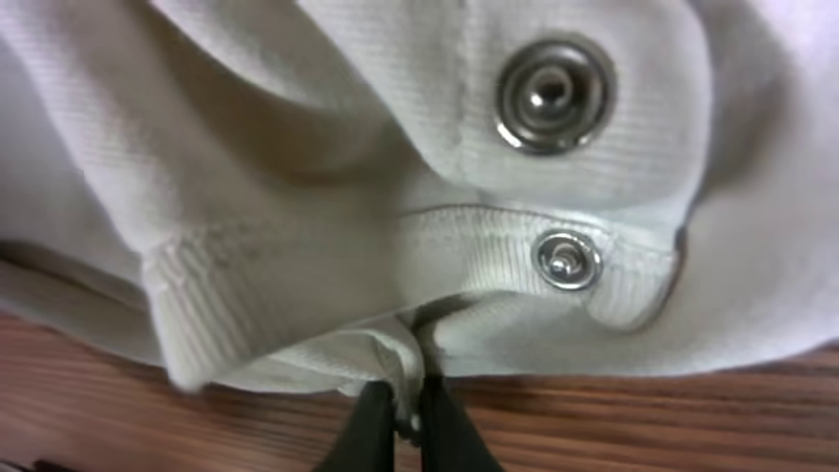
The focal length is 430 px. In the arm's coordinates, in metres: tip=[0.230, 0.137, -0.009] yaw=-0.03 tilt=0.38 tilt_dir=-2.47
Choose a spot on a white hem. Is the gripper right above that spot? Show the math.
White hem: at (393, 354)
Spot straight below the gripper: (423, 366)
Gap right in the picture ≈ -0.006 m
Gap up in the picture ≈ 0.008 m
Picture right, in the arm's axes = (cos(yaw), sin(yaw)) = (cos(-0.03), sin(-0.03)) = (1.000, -0.030)
Picture up, in the arm's axes = (-sin(yaw), cos(yaw)) = (0.030, 1.000)
Move = gap right * picture right + gap up * picture up = -0.006 * (1.000, -0.030) + 0.008 * (0.030, 1.000) = (-0.006, 0.008) m
New position = tip + move = (0.230, 0.137) + (-0.006, 0.008) = (0.224, 0.145) m
Distance to move = sqrt((-0.006)^2 + 0.008^2) = 0.010 m
Lined up (within 0.02 m)? 0.010 < 0.02, so yes
